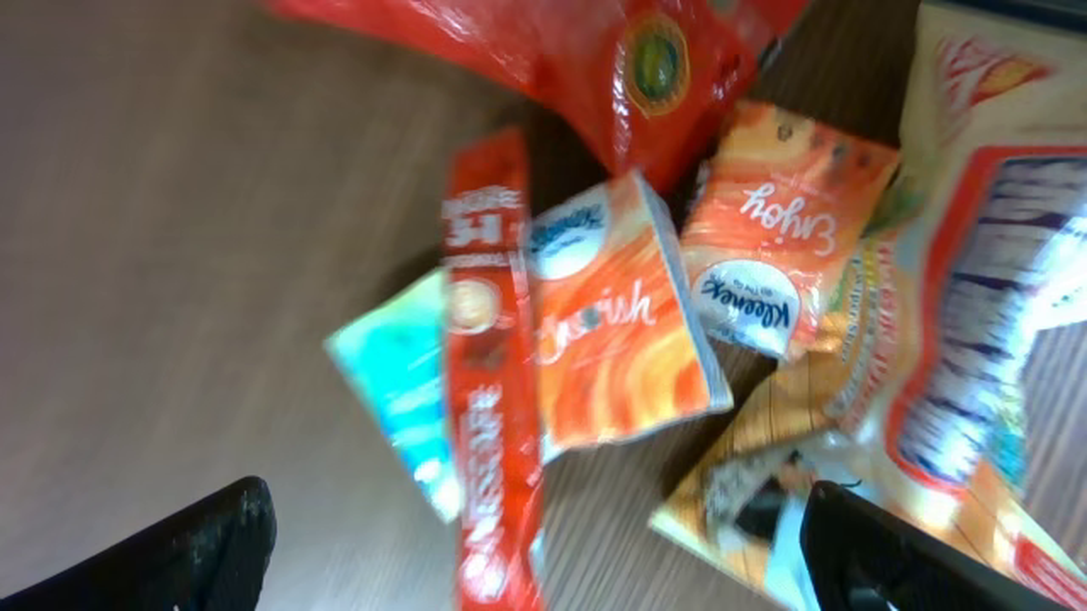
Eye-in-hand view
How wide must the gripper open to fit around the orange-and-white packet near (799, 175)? 5.0 centimeters.
